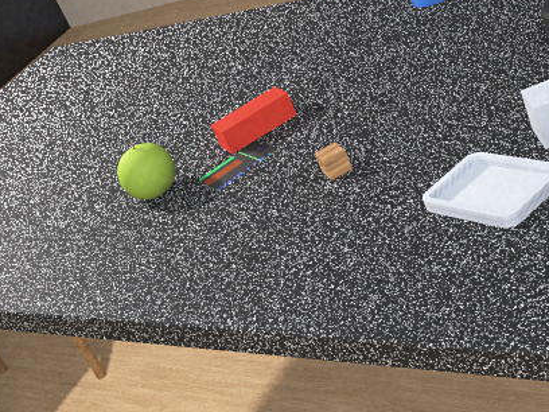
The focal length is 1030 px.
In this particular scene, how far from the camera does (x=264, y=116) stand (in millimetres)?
1247

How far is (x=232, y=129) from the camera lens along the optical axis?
48.58 inches

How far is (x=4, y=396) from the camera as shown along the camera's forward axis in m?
2.669

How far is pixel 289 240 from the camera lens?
1018 mm

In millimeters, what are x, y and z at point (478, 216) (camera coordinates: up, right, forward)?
(-9, 177, 909)

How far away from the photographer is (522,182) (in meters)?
0.936

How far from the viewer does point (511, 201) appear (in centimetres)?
91.7

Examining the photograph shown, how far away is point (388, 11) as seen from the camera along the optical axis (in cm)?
143.1

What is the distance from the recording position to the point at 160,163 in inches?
46.99

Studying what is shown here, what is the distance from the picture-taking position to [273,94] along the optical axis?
1261mm
